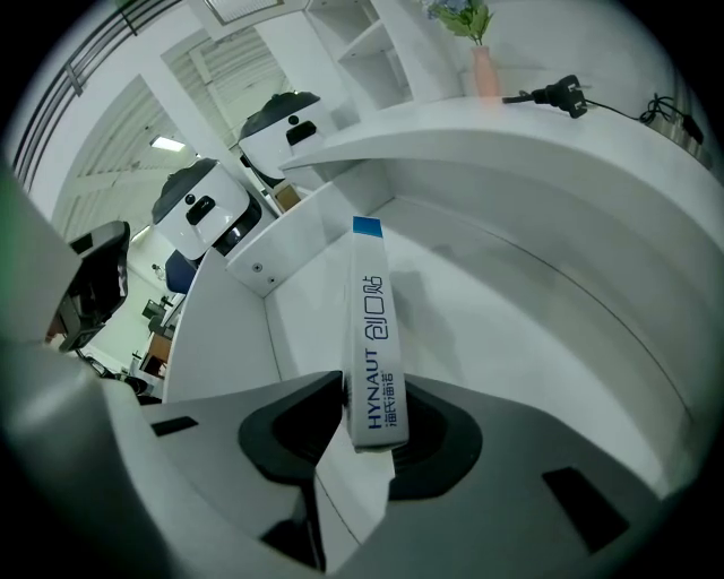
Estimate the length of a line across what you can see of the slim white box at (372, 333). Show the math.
Physical span ≈ 2.8 cm
Edges: (348, 335), (397, 331)
Span in the image = sqrt((397 - 348)^2 + (335 - 331)^2) = 49 px
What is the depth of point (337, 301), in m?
0.199
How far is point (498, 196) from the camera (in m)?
0.126
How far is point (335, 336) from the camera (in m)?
0.174
